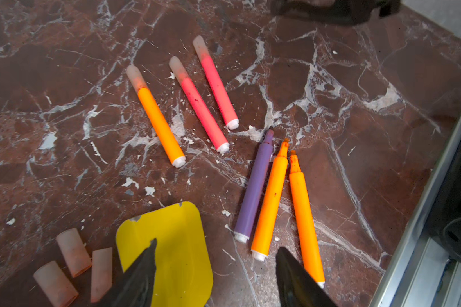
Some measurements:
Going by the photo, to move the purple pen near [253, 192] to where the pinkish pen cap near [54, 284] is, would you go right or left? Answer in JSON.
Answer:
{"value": "left"}
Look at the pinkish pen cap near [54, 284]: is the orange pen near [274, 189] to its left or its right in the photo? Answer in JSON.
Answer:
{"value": "right"}
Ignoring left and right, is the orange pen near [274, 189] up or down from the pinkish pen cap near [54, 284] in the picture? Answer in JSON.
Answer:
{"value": "up"}
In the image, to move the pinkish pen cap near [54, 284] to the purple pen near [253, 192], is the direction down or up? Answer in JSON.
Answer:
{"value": "up"}
